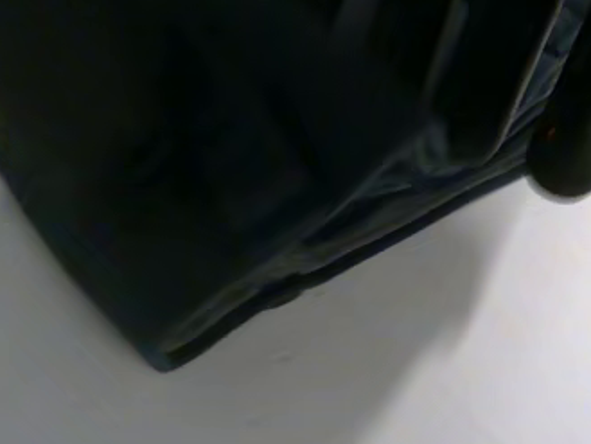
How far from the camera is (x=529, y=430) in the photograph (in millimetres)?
149

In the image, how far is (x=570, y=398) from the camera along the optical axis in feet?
0.528

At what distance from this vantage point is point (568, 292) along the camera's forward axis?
18.6cm

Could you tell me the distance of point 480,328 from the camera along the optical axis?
6.32 inches

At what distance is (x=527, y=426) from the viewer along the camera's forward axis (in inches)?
5.87
